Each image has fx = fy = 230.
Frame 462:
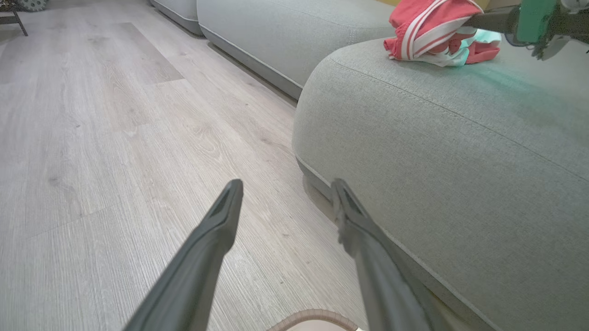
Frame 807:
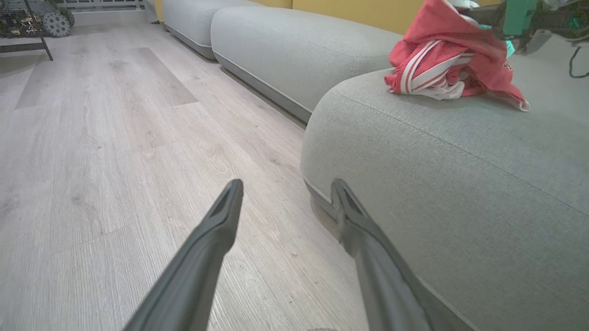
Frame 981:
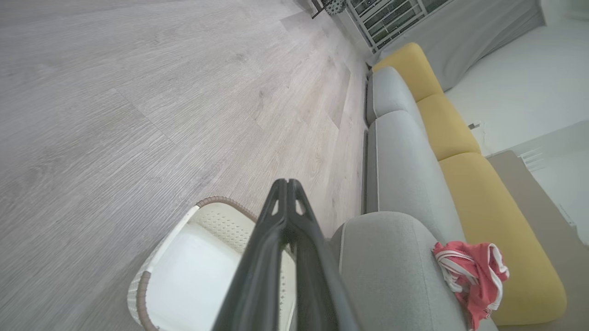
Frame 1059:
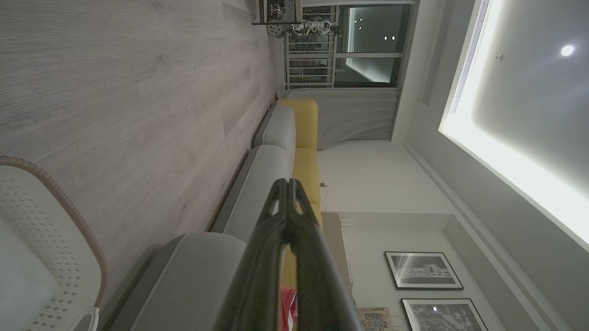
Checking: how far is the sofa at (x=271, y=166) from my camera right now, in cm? 163.6 centimetres.
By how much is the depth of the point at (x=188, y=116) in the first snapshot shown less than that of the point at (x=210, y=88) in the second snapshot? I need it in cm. 43.8 centimetres.
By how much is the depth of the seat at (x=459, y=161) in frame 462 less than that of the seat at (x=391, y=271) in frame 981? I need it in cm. 28.7 centimetres.
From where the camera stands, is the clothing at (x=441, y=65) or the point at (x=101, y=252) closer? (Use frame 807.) The clothing at (x=441, y=65).
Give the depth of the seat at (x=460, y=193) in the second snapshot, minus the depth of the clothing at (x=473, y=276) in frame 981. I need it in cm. -22.0 centimetres.
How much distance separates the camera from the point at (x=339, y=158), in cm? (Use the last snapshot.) 359.7 centimetres.
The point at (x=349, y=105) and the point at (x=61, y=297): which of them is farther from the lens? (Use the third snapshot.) The point at (x=349, y=105).
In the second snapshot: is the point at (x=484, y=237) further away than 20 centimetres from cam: Yes.
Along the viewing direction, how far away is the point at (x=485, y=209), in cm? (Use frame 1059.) 236.7 centimetres.
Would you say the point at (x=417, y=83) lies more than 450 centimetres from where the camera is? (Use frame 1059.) No.
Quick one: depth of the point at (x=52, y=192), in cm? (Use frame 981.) 35.7 centimetres.
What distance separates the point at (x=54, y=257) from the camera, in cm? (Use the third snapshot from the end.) 45.9 centimetres.
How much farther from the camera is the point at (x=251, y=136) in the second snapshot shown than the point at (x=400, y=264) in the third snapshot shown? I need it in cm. 33.0 centimetres.
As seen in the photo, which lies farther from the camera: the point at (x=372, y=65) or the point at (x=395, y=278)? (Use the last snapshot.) The point at (x=372, y=65).
